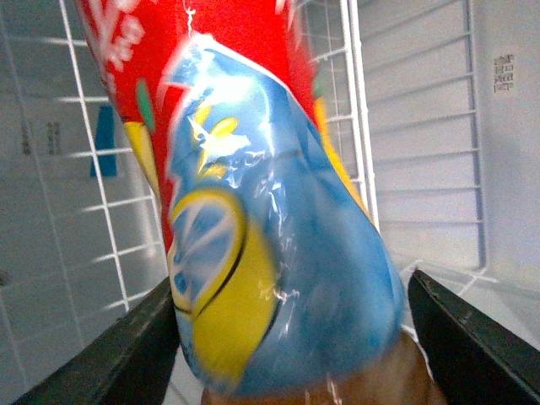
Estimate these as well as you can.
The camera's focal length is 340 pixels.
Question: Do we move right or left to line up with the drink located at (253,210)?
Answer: Left.

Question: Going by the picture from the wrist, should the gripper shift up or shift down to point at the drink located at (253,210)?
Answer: Up.

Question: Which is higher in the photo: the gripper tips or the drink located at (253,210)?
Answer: The drink located at (253,210).

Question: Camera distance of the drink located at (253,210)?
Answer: Around 71 mm.

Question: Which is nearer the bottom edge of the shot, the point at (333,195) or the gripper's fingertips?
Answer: The gripper's fingertips.

